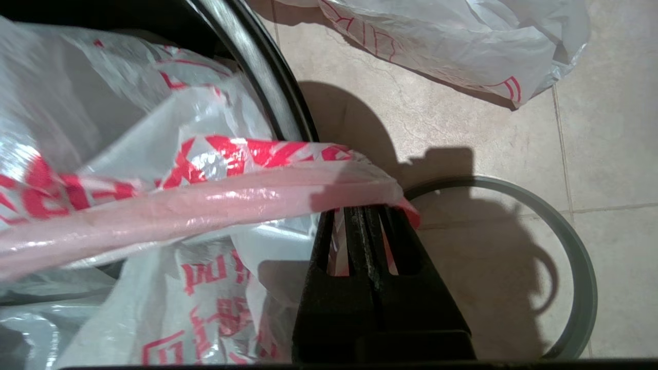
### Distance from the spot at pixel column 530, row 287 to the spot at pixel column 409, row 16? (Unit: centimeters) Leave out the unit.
31

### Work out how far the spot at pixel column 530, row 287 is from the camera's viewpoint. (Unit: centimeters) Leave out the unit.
36

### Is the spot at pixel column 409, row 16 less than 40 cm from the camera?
Yep

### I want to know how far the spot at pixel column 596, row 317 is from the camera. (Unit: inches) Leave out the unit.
14

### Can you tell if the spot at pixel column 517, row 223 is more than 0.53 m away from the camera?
Nope

